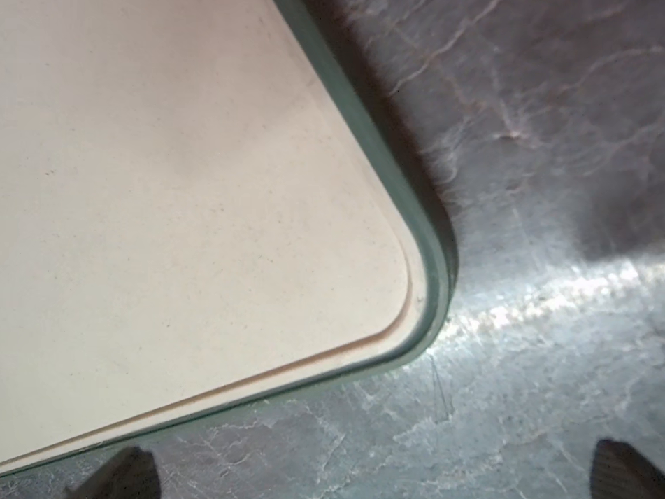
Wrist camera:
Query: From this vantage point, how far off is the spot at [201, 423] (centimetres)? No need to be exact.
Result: 23
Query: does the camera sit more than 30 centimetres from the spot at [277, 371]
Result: No
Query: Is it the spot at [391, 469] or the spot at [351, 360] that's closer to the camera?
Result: spot at [351, 360]
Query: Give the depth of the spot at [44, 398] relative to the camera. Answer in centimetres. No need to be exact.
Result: 26
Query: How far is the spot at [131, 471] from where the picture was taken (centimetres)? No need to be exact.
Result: 9
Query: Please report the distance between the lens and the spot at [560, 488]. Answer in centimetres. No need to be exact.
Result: 16
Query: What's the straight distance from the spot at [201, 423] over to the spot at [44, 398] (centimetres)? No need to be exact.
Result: 9
